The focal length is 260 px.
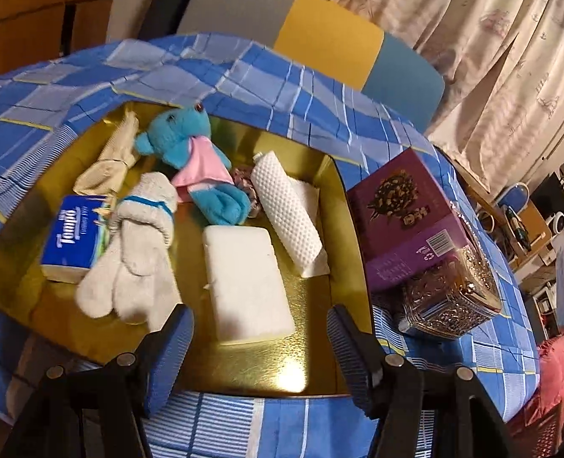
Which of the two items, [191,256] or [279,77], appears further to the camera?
[279,77]

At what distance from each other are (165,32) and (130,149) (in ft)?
3.169

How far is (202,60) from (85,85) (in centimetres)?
31.0

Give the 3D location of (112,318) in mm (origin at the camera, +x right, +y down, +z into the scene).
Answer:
(-121, 64, 149)

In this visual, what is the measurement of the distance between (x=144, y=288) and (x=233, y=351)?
0.079m

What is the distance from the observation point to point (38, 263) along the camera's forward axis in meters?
0.141

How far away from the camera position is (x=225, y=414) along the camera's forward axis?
0.142 m

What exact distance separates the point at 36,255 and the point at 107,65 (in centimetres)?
54.6

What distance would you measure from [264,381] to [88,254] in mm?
157

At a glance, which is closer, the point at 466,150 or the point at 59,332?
the point at 59,332

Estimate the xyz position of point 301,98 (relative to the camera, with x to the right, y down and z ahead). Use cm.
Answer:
(5.4, -32.4, 59.3)

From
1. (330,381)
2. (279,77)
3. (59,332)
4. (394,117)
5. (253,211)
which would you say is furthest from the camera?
(394,117)

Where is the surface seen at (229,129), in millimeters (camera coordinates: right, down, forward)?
(-63, -123, 300)

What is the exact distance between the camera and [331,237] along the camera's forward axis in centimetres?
27.4

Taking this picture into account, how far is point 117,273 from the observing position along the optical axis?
0.150 metres

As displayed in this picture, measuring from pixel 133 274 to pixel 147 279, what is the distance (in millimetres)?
10

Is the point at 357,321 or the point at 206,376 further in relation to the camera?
the point at 357,321

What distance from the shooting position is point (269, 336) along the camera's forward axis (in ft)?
0.585

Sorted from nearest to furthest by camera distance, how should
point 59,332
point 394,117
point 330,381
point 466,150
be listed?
point 59,332, point 330,381, point 394,117, point 466,150

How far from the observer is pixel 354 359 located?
81 mm

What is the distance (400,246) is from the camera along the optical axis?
0.207 metres

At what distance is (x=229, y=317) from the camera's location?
17.2cm

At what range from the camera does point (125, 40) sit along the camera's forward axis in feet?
1.589
